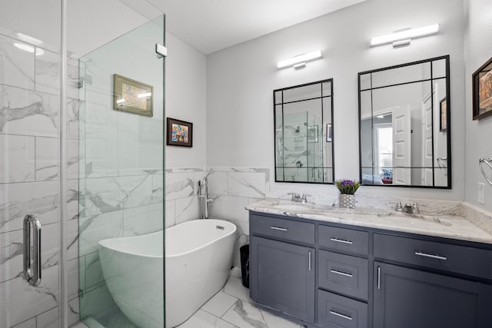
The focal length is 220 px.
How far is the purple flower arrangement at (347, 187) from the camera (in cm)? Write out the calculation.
Edges: (335, 184), (360, 186)
Physical span ≈ 22.2 cm
Span in pixels = sqrt((360 - 335)^2 + (186 - 184)^2) = 25 px
Depth = focal length * physical span / span in pixels = 220 * 22.2 / 25 = 195.4 cm
